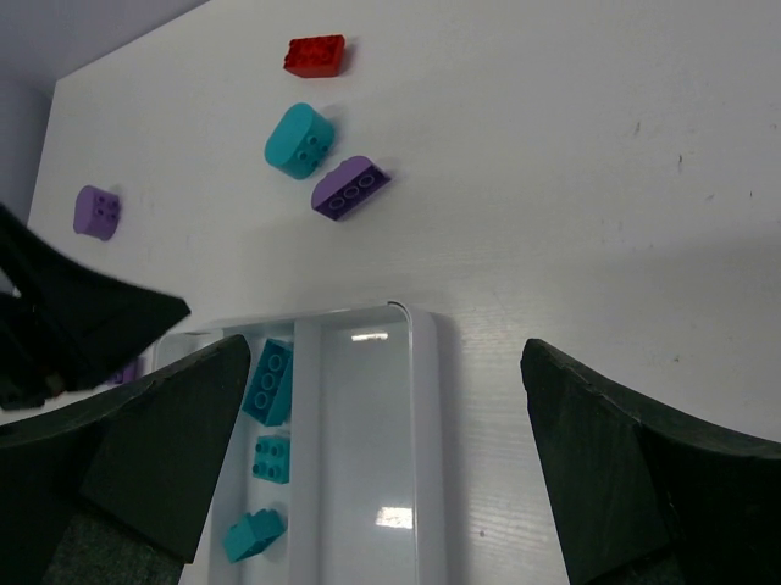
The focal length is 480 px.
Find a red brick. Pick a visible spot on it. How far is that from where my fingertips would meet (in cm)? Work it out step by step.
Where the fingertips would meet: pixel (382, 349), depth: about 14.9 cm
Red brick: pixel (315, 55), depth: about 44.8 cm
Ahead = object depth - fingertip depth = 44.8 - 14.9 = 29.9 cm
Right of the fingertips: about -7.4 cm
Down from the fingertips: about -23.9 cm
Total distance = sqrt(ahead^2 + right^2 + down^2) = sqrt(29.9^2 + (-7.4)^2 + (-23.9)^2) = 39.0 cm
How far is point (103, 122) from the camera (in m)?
0.659
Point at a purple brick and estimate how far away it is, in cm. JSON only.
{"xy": [350, 188], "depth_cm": 38.8}
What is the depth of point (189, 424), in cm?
10.9
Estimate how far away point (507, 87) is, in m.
0.367
